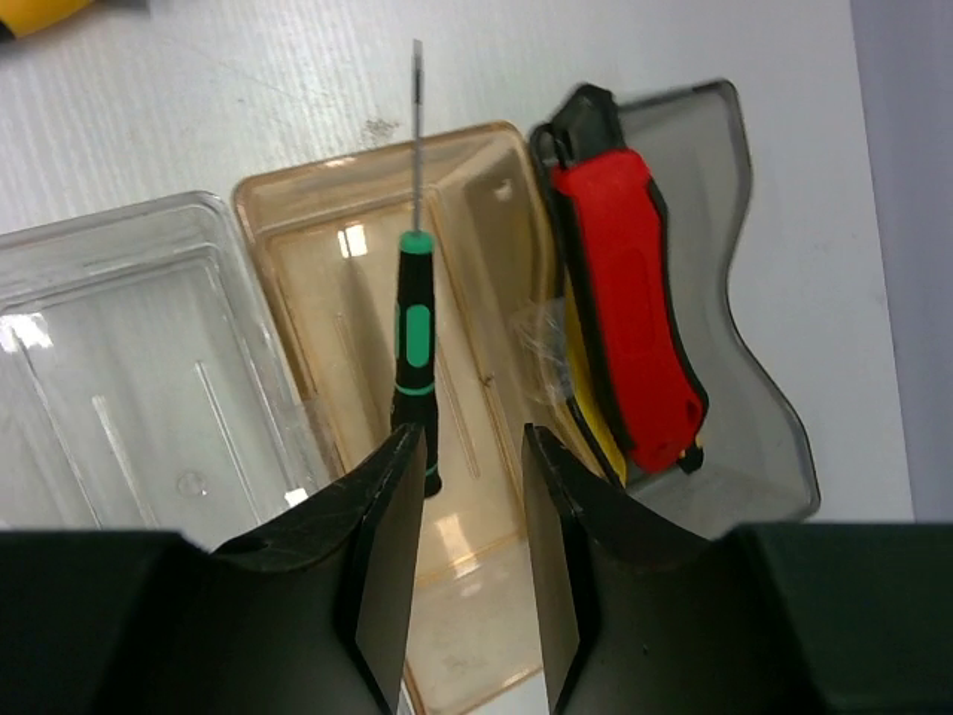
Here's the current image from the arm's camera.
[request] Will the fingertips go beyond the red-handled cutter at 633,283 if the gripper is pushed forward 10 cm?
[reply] Yes
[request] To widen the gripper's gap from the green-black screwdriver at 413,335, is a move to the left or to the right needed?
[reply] right
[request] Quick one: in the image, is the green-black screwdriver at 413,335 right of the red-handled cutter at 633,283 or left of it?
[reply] left
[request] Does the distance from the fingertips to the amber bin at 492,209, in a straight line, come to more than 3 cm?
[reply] Yes
